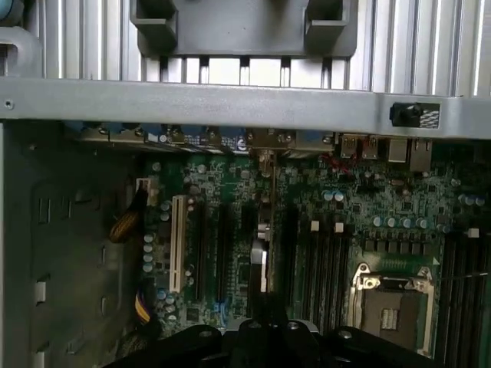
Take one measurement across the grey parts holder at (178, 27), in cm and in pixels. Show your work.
Real size ≈ 20.0 cm
Edge pixels: (138, 28), (356, 28)
Apparent size = 356 - 138 = 218 px
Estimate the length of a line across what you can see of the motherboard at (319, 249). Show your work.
Real size ≈ 30.6 cm
Edge pixels: (143, 249), (486, 249)
Apparent size = 486 - 143 = 343 px
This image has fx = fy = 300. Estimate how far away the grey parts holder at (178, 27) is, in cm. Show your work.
Depth = focal length * real size / apparent size = 300 * 20.0 / 218 = 27.5 cm
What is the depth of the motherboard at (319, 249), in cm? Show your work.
Depth = focal length * real size / apparent size = 300 * 30.6 / 343 = 26.8 cm
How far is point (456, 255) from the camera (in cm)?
26.9
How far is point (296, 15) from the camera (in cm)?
28.4
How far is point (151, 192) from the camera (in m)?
0.26
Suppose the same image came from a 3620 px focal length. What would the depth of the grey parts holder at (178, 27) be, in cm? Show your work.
Depth = focal length * real size / apparent size = 3620 * 20.0 / 218 = 332.1 cm
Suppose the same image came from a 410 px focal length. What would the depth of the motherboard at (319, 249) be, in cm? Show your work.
Depth = focal length * real size / apparent size = 410 * 30.6 / 343 = 36.6 cm
